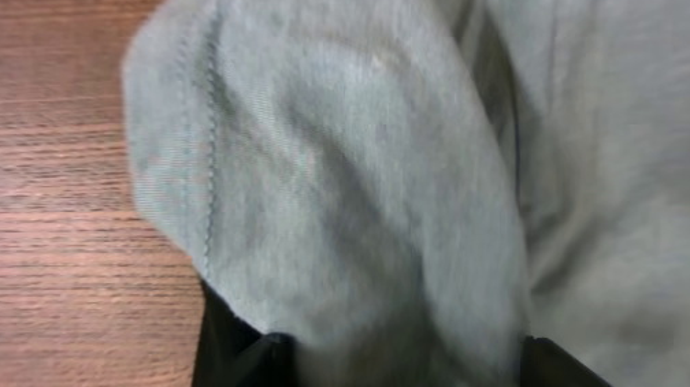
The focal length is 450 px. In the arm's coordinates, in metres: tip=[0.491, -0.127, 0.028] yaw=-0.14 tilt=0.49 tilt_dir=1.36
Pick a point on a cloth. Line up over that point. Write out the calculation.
Cloth: at (479, 147)
Spot straight below the gripper: (405, 357)
Offset right in the image ≈ 0.015 m
Offset up in the image ≈ 0.045 m
Image right, in the arm's axes = (cos(yaw), sin(yaw)) = (cos(-0.14), sin(-0.14)) = (0.990, -0.140)
Image up, in the arm's axes = (-sin(yaw), cos(yaw)) = (0.140, 0.990)
Move = offset right × image right + offset up × image up = 0.015 × (0.990, -0.140) + 0.045 × (0.140, 0.990) = (0.021, 0.042) m
New position = tip + move = (0.491, -0.127) + (0.021, 0.042) = (0.512, -0.085) m
Length of the move = √(0.021² + 0.042²) = 0.047 m
Lined up to begin with (within 0.02 m)? 0.047 ≥ 0.02, so no
